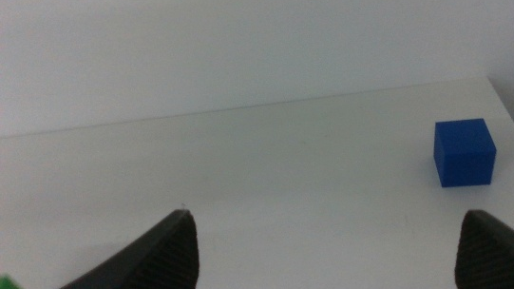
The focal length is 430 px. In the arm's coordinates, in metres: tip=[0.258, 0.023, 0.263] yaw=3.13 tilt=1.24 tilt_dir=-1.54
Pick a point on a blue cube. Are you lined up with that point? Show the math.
Blue cube: at (465, 151)
Spot straight below the gripper: below the picture
Error right in the picture ≈ 0.128 m
Error up in the picture ≈ 0.254 m
Picture right, in the arm's axes = (cos(yaw), sin(yaw)) = (cos(3.13), sin(3.13)) = (-1.000, 0.012)
Picture up, in the arm's axes = (-sin(yaw), cos(yaw)) = (-0.012, -1.000)
Move = error right · picture right + error up · picture up = 0.128 · (-1.000, 0.012) + 0.254 · (-0.012, -1.000) = (-0.131, -0.252) m
Target = tip + move = (0.258, 0.023) + (-0.131, -0.252) = (0.127, -0.229) m
Distance to move = √((-0.131)² + (-0.252)²) = 0.284 m
Lined up (within 0.02 m)? 0.284 ≥ 0.02, so no
